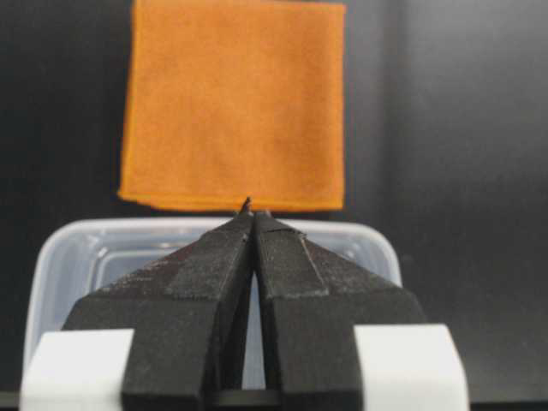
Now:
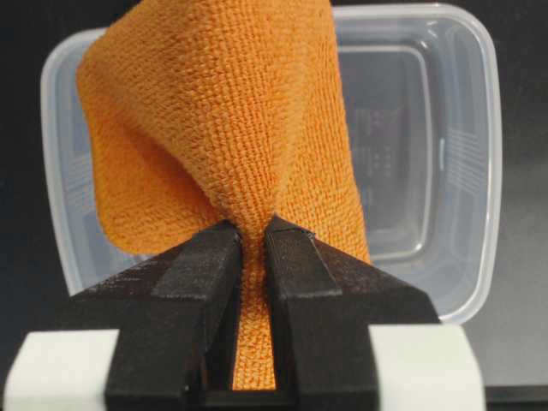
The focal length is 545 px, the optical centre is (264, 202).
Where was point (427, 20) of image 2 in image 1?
[352, 235]
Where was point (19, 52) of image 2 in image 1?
[21, 233]
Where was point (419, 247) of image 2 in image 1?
out of view
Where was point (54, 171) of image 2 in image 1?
[33, 333]
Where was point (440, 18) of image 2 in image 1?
[359, 234]
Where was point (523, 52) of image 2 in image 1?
[433, 267]
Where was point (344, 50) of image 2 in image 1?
hidden
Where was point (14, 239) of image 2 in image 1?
out of view
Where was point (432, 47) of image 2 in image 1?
[359, 257]
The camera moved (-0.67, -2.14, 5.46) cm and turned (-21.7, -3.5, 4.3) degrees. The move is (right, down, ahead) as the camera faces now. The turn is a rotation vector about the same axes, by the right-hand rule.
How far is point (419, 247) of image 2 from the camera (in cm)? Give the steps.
Match in image 1: out of view, so can't triangulate
Depth by eye: about 31.8 cm
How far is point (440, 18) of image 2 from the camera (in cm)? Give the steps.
Match in image 1: (359, 234)
Lens distortion: small
Without the rotation = (359, 234) rotated by (21.7, 3.5, -4.3) degrees = (394, 11)
Disparity in x = 394 - 440 = -46 px
Pixels from centre = 394 - 264 = 130 px
Depth = (focal length * move right - pixels from centre * move ahead) / disparity = (545 * (-0.67) - 130 * 5.46) / (-46) = (-365.15 - 709.8) / (-46) = -1074.95 / (-46) = 23.4 cm
